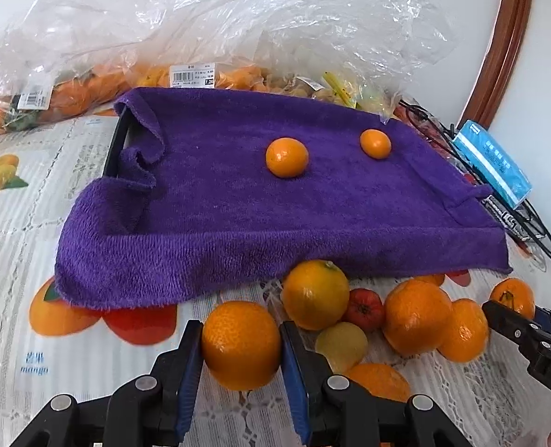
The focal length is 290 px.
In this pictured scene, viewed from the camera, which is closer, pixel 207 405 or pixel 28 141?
pixel 207 405

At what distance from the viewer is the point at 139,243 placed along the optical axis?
10.6cm

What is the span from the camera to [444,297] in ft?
0.433

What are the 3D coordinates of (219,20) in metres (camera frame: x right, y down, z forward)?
(-0.051, -0.221, 0.247)

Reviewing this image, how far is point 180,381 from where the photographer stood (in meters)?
0.068

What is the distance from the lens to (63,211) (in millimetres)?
152

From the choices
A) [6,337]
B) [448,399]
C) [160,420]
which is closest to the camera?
[160,420]

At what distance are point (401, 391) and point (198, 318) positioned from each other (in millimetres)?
100

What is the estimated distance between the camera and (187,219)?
16.8 centimetres

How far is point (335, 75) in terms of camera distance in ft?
1.112

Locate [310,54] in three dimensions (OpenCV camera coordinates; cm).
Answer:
(5.1, -21.7, 31.9)

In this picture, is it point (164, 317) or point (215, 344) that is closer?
point (215, 344)

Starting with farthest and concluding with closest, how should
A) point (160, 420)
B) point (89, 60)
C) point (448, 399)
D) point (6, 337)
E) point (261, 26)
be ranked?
1. point (261, 26)
2. point (89, 60)
3. point (448, 399)
4. point (6, 337)
5. point (160, 420)

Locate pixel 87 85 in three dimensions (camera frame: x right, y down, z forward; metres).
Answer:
(-0.209, -0.169, 0.252)

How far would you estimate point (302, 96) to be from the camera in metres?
0.347

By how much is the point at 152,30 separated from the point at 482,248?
338 mm

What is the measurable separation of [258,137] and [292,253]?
16.8 centimetres

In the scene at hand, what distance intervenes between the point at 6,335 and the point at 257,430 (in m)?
0.133

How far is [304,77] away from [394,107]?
13.3 cm

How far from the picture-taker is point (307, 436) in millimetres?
60

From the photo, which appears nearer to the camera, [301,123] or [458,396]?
[458,396]

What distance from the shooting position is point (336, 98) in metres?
0.365

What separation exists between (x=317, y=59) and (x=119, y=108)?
0.804 ft
